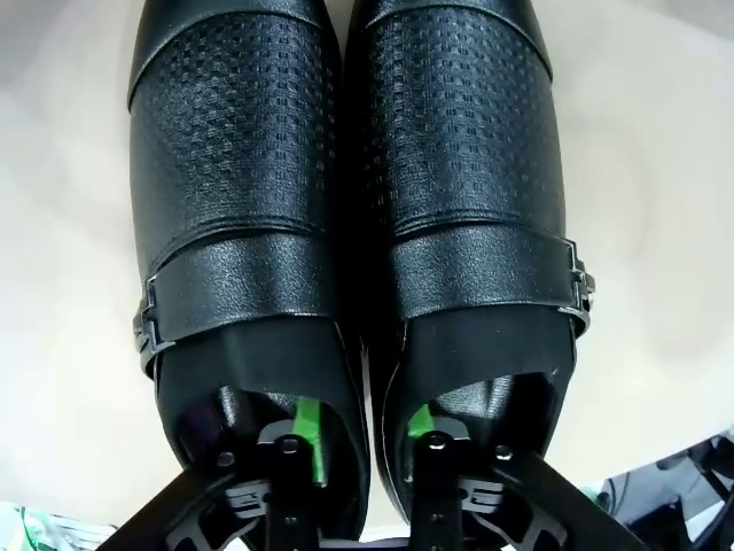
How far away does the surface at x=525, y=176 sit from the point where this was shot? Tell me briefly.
11.2 centimetres from the camera.
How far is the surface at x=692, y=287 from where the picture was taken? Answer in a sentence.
It's roughly 21.8 centimetres from the lens.
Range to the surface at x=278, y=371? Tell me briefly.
Estimated at 9.8 centimetres.
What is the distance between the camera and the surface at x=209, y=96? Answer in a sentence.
That's 10.9 centimetres.
